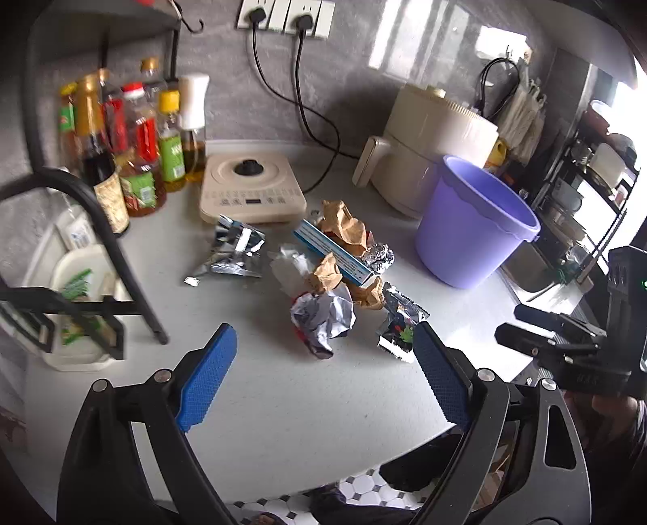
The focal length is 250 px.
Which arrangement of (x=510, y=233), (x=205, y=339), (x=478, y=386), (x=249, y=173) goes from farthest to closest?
(x=249, y=173) > (x=510, y=233) > (x=205, y=339) > (x=478, y=386)

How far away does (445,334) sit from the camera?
1.008ft

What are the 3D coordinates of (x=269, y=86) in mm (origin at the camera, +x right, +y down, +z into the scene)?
(-105, -344, 396)

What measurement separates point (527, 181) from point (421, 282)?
2.427ft

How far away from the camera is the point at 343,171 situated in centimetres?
57.4

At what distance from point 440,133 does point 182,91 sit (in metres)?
0.449

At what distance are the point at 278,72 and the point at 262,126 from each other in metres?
0.127

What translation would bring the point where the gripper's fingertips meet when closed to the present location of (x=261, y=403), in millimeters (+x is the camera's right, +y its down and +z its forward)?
(-59, 102, 74)

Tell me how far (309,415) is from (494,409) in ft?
0.647

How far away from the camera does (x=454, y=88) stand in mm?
484

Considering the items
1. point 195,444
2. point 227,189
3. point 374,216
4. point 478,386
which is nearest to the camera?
point 478,386

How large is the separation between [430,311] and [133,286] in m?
0.354

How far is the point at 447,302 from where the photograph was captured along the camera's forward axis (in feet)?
1.150

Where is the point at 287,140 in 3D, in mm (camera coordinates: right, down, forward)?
(-79, -269, 511)

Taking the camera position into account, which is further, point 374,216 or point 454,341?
point 374,216

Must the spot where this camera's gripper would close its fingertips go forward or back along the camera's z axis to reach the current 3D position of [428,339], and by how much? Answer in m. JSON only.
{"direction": "back", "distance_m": 0.034}

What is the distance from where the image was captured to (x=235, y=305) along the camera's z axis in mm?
273

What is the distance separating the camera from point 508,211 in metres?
0.362

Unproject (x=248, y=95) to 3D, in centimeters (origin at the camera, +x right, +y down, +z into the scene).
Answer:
(-14.9, -33.2, 40.3)

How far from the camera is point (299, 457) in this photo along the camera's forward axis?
174mm

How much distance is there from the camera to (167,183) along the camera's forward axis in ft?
1.215

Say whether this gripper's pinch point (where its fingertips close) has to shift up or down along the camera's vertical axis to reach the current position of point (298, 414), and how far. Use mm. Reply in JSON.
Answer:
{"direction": "down", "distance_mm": 114}

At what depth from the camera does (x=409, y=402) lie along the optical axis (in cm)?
23.2

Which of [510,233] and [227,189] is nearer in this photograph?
[510,233]

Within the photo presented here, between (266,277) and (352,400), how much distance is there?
182mm

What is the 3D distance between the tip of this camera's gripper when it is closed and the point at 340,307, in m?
0.103

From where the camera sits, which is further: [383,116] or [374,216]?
[383,116]
